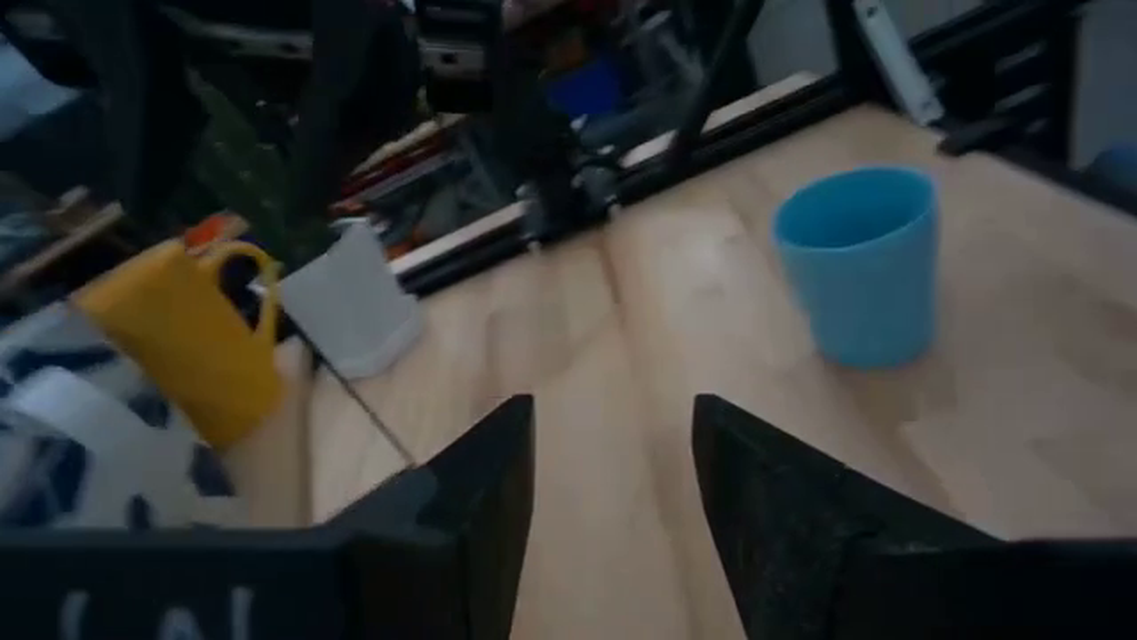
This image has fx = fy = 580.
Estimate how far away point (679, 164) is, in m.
0.690
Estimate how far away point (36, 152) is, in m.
3.542
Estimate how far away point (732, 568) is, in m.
0.089
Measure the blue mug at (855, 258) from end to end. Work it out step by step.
Physical size: about 12.2 cm
Edge pixels: (855, 169), (855, 367)
Size in pixels = 367 - 169 = 198 px
